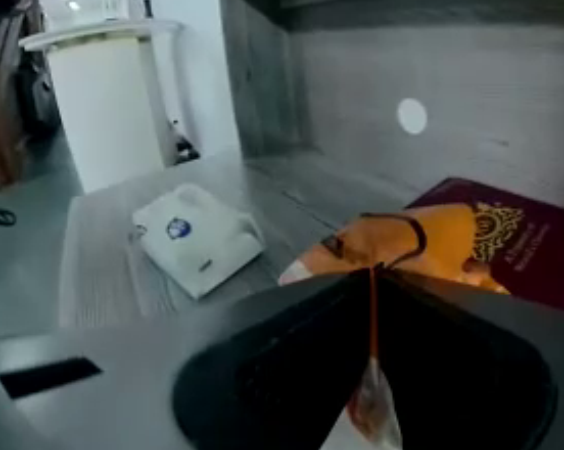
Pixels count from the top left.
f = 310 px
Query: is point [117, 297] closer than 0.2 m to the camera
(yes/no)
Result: no
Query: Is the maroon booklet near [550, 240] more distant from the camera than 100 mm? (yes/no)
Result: yes
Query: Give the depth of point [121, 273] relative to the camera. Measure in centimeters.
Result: 37.6 cm
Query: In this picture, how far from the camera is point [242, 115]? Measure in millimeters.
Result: 571 mm
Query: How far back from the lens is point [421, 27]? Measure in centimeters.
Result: 28.1 cm
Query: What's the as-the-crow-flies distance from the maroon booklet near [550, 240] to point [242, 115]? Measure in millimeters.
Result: 526 mm
